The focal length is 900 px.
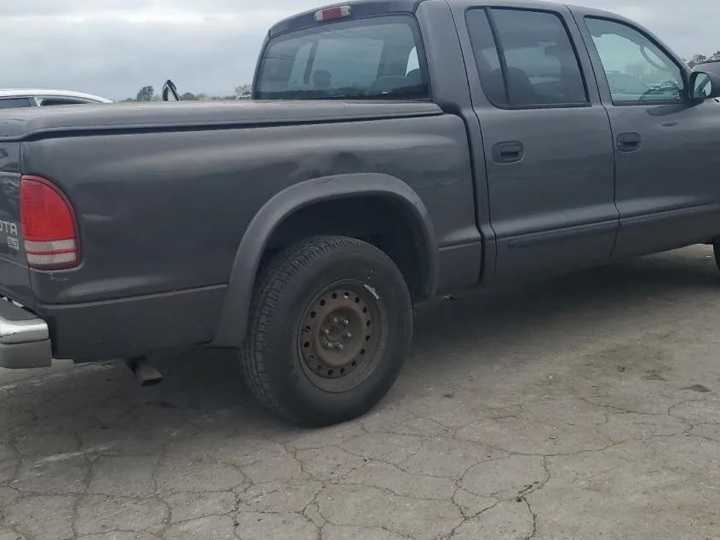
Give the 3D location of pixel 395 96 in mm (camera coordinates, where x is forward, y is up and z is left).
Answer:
(4483, 861, -177)

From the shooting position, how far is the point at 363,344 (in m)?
4.04

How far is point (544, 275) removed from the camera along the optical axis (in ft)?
15.8

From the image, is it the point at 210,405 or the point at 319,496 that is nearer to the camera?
the point at 319,496

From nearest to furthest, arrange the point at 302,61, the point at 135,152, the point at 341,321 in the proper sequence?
the point at 135,152 → the point at 341,321 → the point at 302,61

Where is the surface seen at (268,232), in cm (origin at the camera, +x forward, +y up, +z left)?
(355, 15, 36)

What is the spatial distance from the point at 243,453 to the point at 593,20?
317 cm

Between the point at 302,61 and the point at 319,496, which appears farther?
the point at 302,61

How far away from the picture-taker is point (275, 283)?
12.0 ft

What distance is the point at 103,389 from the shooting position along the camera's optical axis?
15.1 ft

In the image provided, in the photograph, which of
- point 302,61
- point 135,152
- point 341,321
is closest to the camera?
point 135,152

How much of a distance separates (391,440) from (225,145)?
55.7 inches

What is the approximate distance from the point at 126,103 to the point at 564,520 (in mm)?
2461

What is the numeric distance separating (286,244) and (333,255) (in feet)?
0.75

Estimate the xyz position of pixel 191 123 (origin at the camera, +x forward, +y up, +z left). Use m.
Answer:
(3.39, 0.55, 0.64)

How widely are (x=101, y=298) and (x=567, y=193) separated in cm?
255

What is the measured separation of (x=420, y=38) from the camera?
439 cm

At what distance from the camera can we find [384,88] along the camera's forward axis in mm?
4553

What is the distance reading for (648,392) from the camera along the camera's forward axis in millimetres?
4275

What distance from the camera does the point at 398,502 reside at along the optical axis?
10.7 ft

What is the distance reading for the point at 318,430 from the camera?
3946 mm

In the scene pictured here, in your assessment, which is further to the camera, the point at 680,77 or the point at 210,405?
the point at 680,77

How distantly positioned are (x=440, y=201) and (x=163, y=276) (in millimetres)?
1405
